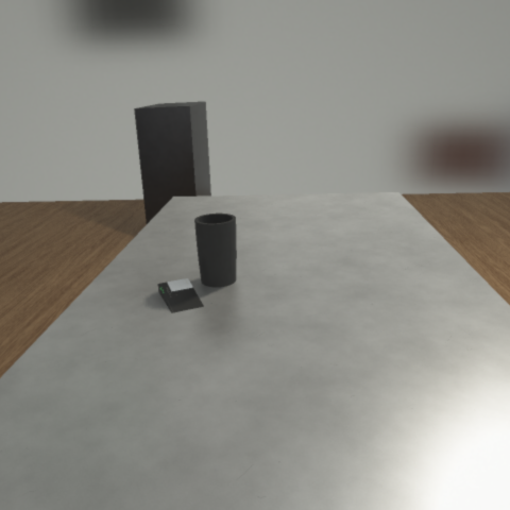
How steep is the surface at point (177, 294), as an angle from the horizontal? Roughly 10°.
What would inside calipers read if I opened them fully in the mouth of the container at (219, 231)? Roughly 4.5 centimeters.
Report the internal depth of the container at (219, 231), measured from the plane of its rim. Roughly 8.1 centimeters.
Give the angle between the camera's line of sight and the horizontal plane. Roughly 20°.
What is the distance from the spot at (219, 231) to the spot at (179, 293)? Roughly 9.2 centimeters.
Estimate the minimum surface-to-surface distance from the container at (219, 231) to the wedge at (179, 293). Roughly 1.8 centimeters.
